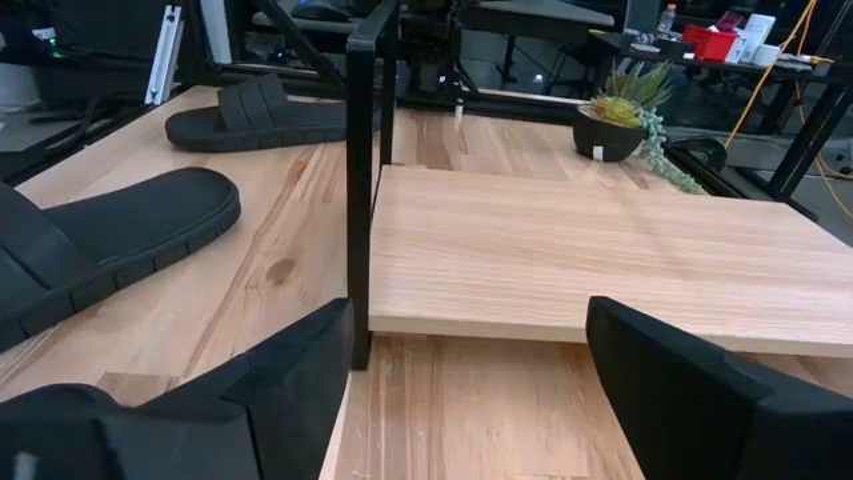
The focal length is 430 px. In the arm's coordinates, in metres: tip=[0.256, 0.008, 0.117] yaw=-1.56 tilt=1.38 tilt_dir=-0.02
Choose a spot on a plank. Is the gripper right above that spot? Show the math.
Plank: at (585, 254)
Where the gripper would land: below the image
Gap right in the image ≈ 0.111 m
Gap up in the image ≈ 0.181 m
Image right, in the arm's axes = (cos(yaw), sin(yaw)) = (cos(-1.56), sin(-1.56)) = (0.011, -1.000)
Image up, in the arm's axes = (-sin(yaw), cos(yaw)) = (1.000, 0.011)
Move = gap right × image right + gap up × image up = 0.111 × (0.011, -1.000) + 0.181 × (1.000, 0.011) = (0.182, -0.109) m
Goal = tip + move = (0.256, 0.008) + (0.182, -0.109) = (0.438, -0.101) m
Distance to move = √(0.182² + (-0.109)²) = 0.212 m
Lined up (within 0.02 m)? 0.212 ≥ 0.02, so no
